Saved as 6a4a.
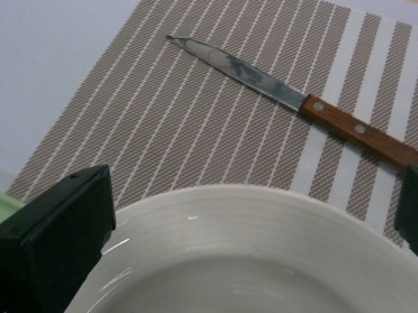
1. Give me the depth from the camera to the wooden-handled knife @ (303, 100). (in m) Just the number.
0.182
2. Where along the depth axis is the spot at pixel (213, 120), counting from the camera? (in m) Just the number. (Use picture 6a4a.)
0.181
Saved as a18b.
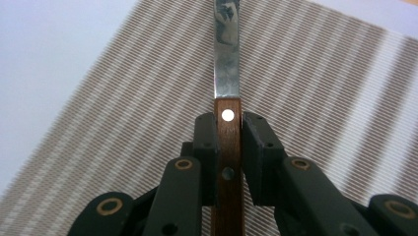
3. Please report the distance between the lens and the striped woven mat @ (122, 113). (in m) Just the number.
0.128
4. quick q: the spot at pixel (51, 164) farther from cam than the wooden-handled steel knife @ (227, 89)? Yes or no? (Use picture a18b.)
yes
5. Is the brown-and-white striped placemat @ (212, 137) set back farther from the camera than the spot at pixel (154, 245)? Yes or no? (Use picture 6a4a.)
yes
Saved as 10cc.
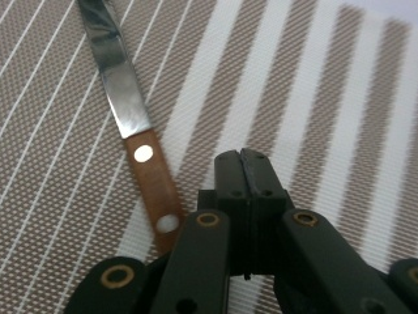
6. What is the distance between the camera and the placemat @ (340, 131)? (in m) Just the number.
0.128
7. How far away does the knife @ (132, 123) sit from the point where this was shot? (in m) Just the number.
0.118
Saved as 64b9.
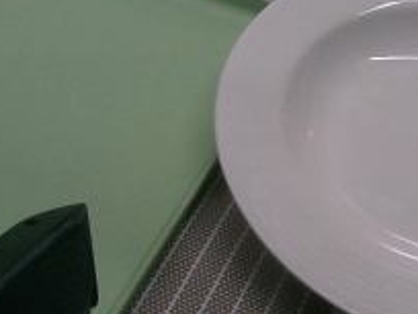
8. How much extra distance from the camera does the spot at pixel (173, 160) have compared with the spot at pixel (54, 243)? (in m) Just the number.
0.153
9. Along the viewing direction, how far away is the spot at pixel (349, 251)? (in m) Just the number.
0.170
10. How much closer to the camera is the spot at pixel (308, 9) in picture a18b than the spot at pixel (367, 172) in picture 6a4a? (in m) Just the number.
0.025
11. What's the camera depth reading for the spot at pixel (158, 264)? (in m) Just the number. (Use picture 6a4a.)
0.125
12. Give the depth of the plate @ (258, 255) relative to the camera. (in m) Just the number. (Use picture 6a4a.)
0.125
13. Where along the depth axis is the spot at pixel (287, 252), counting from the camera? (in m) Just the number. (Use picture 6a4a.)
0.123
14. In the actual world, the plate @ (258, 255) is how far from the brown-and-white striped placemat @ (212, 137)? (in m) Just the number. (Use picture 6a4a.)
0.079
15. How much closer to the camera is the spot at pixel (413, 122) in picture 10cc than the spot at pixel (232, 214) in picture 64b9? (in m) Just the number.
0.079
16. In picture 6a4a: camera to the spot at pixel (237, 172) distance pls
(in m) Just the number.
0.168
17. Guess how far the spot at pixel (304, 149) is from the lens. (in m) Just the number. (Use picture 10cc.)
0.125
